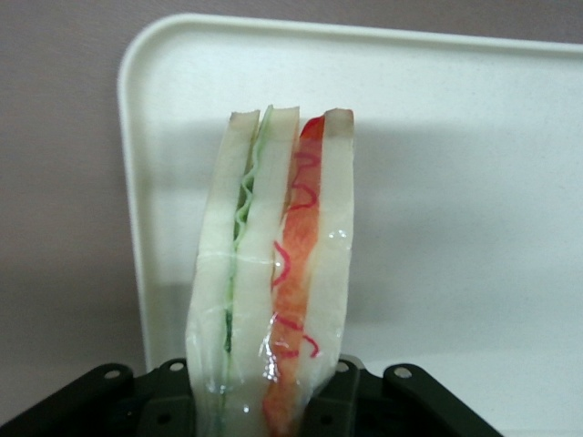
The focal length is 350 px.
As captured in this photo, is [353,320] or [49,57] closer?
[49,57]

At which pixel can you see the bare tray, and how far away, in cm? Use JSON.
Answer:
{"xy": [455, 181], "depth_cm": 18.8}

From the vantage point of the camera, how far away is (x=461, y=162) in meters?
0.184

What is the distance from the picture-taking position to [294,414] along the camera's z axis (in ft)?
0.311

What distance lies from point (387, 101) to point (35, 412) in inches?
6.97

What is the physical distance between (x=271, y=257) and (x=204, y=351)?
0.108 ft

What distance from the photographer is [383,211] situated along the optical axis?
191mm

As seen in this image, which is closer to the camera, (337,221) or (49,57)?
(337,221)

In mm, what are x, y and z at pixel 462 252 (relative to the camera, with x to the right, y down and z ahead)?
(97, 17, 202)

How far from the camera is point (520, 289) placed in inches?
8.38

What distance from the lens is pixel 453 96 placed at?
17.2 cm

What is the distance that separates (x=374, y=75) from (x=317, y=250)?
0.105m

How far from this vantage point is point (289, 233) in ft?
0.354

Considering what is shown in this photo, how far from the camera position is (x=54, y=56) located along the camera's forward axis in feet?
0.527

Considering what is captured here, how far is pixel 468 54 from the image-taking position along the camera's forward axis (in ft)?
0.544

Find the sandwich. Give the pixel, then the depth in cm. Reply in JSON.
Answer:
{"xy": [273, 264], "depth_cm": 10.5}

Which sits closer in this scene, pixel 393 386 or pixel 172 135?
pixel 393 386

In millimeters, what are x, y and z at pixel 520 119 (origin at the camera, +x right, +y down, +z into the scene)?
(115, -53, 178)

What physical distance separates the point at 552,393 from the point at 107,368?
28.1cm
